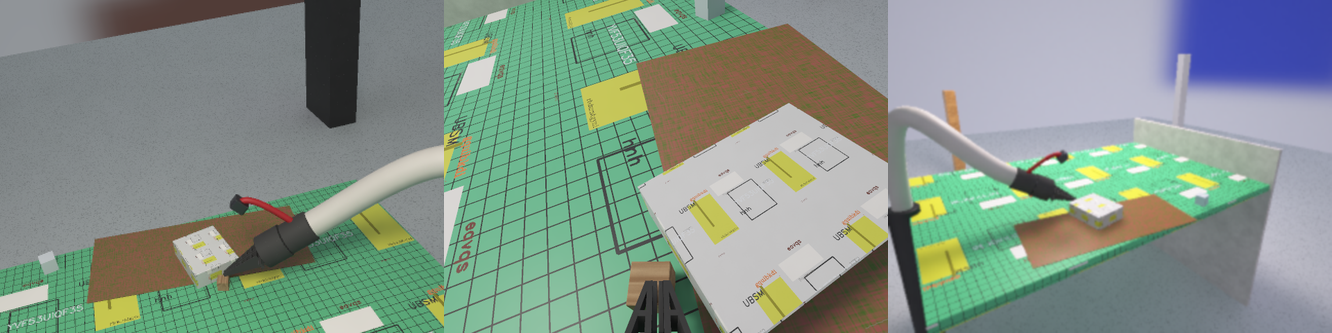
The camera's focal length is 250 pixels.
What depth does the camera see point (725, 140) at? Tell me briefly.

The depth is 18.4 cm.

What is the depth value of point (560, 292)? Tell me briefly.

About 17.8 cm.

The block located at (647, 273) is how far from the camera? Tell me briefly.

15.2 cm or so.

